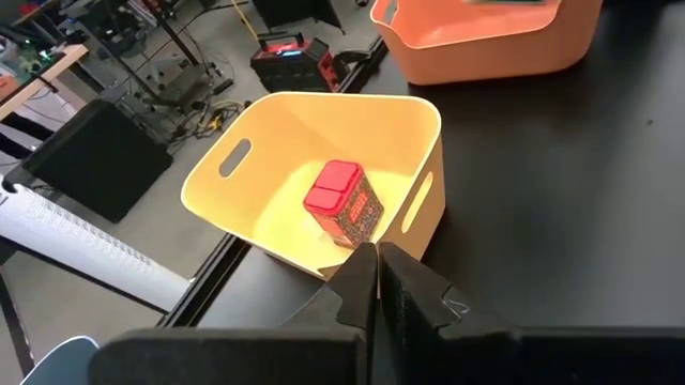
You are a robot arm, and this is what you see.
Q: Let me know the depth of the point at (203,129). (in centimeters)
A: Approx. 253.5 centimeters
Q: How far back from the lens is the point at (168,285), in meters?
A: Approx. 1.369 meters
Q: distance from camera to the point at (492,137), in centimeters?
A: Approx. 42.0 centimeters
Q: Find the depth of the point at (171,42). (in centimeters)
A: Approx. 339.8 centimeters
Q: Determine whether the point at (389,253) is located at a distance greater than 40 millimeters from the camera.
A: Yes
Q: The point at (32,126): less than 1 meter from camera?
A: No
